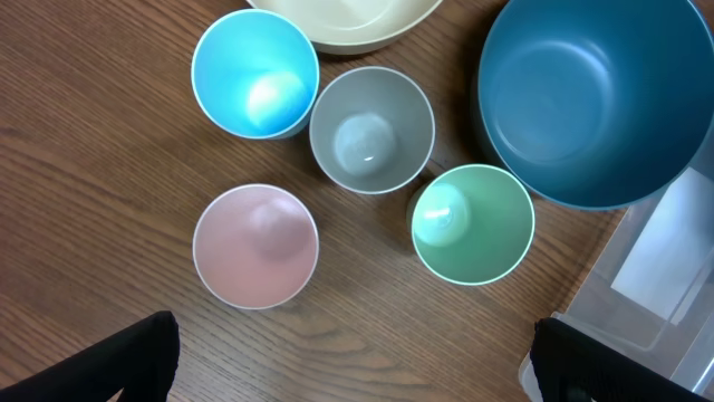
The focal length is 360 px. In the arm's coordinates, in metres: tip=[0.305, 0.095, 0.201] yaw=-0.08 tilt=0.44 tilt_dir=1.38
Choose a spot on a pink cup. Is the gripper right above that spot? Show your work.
Pink cup: pixel (257, 245)
Where the gripper would land: (344, 236)
Gap right in the picture ≈ -0.072 m
Gap up in the picture ≈ -0.007 m
Picture right, in the arm's axes = (cos(yaw), sin(yaw)) = (cos(-0.08), sin(-0.08)) = (0.997, -0.080)
Picture up, in the arm's axes = (-sin(yaw), cos(yaw)) = (0.080, 0.997)
Move = gap right · picture right + gap up · picture up = -0.072 · (0.997, -0.080) + (-0.007) · (0.080, 0.997) = (-0.072, -0.001) m
Goal = tip + move = (0.305, 0.095) + (-0.072, -0.001) = (0.233, 0.094) m
Distance to move = √((-0.072)² + (-0.001)²) = 0.072 m
Lined up (within 0.02 m)? 0.072 ≥ 0.02, so no
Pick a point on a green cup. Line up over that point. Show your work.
Green cup: pixel (470, 213)
Where the gripper would land: (344, 236)
Gap right in the picture ≈ 0.105 m
Gap up in the picture ≈ 0.020 m
Picture right, in the arm's axes = (cos(yaw), sin(yaw)) = (cos(-0.08), sin(-0.08)) = (0.997, -0.080)
Picture up, in the arm's axes = (-sin(yaw), cos(yaw)) = (0.080, 0.997)
Move = gap right · picture right + gap up · picture up = 0.105 · (0.997, -0.080) + 0.020 · (0.080, 0.997) = (0.106, 0.012) m
Goal = tip + move = (0.305, 0.095) + (0.106, 0.012) = (0.411, 0.107) m
Distance to move = √(0.106² + 0.012²) = 0.107 m
Lined up already (within 0.02 m)? 0.107 ≥ 0.02, so no
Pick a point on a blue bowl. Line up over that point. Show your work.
Blue bowl: pixel (253, 67)
Where the gripper would land: (344, 236)
Gap right in the picture ≈ -0.073 m
Gap up in the picture ≈ 0.133 m
Picture right, in the arm's axes = (cos(yaw), sin(yaw)) = (cos(-0.08), sin(-0.08)) = (0.997, -0.080)
Picture up, in the arm's axes = (-sin(yaw), cos(yaw)) = (0.080, 0.997)
Move = gap right · picture right + gap up · picture up = -0.073 · (0.997, -0.080) + 0.133 · (0.080, 0.997) = (-0.062, 0.138) m
Goal = tip + move = (0.305, 0.095) + (-0.062, 0.138) = (0.243, 0.233) m
Distance to move = √((-0.062)² + 0.138²) = 0.151 m
Lined up already (within 0.02 m)? 0.151 ≥ 0.02, so no
